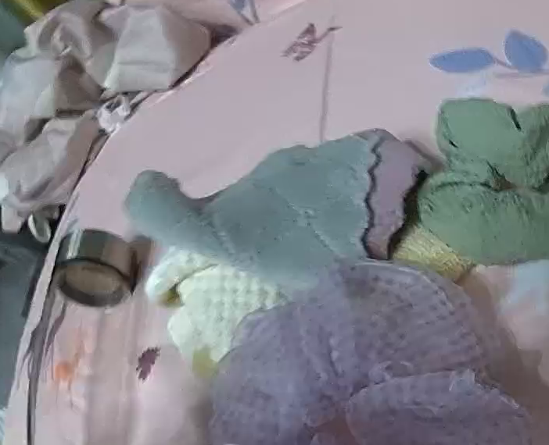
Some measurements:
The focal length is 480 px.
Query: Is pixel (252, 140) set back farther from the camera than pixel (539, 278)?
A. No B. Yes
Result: B. Yes
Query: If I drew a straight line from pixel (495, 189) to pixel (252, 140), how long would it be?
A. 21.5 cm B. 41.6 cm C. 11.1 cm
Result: A. 21.5 cm
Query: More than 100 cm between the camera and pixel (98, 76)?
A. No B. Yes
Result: A. No
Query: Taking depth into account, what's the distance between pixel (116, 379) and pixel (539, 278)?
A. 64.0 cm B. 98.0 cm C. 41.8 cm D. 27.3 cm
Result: D. 27.3 cm
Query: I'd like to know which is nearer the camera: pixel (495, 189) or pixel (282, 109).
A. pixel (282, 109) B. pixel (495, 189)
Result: B. pixel (495, 189)
